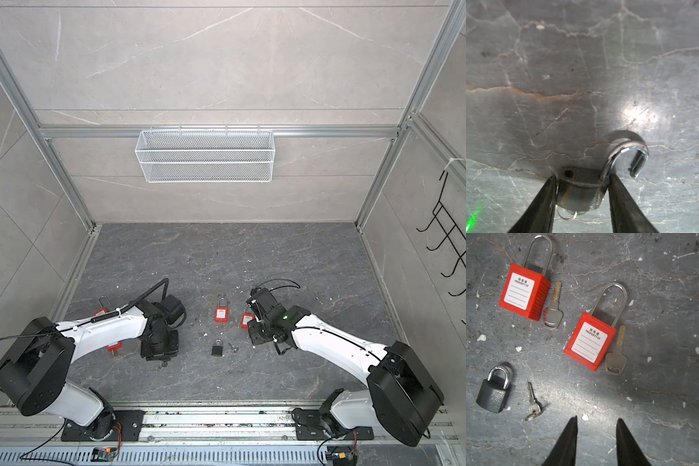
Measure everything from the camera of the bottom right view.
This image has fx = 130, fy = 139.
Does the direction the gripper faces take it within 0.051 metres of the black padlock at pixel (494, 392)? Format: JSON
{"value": false}
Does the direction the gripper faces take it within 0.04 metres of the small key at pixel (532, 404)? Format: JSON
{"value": false}
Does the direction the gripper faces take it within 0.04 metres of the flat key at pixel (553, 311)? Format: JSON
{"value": false}
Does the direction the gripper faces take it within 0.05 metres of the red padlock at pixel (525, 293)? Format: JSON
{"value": false}
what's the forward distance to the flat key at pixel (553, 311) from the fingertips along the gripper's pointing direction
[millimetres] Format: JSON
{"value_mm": 95}
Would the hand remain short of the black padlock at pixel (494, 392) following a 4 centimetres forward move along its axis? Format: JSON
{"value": true}
